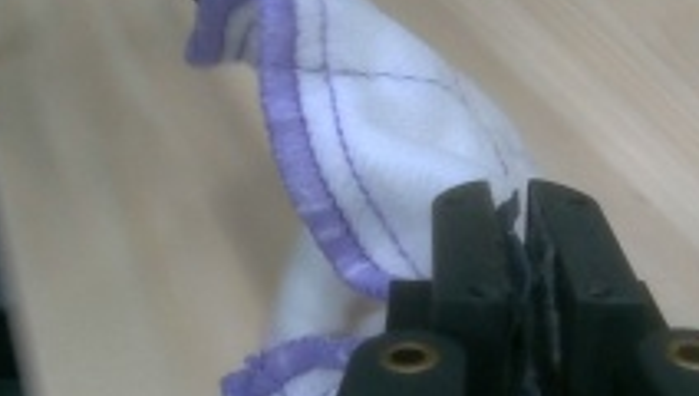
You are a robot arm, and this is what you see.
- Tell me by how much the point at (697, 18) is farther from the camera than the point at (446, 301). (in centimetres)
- around 15.9 cm
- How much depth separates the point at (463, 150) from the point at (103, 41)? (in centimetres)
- around 18.3 cm
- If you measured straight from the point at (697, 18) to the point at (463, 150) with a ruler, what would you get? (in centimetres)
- around 13.8 cm
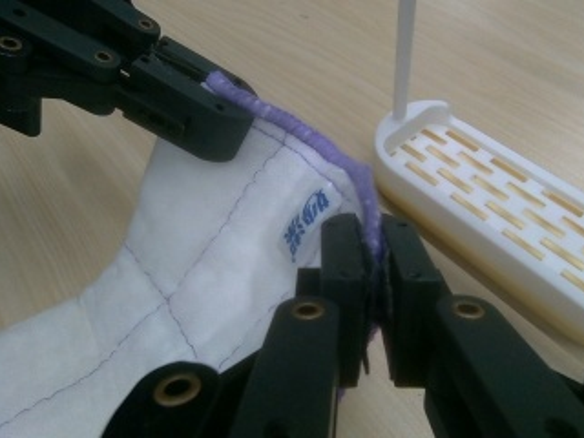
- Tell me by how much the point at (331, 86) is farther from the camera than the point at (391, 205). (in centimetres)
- around 6.5 cm
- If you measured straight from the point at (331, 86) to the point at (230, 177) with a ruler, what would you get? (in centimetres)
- around 17.3 cm
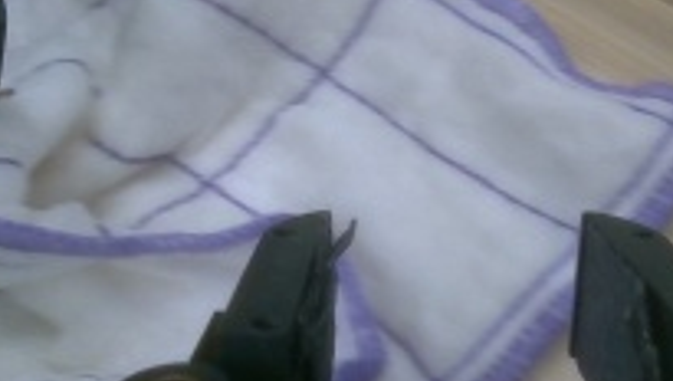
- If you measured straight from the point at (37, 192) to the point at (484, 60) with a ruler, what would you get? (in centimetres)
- around 11.7 cm
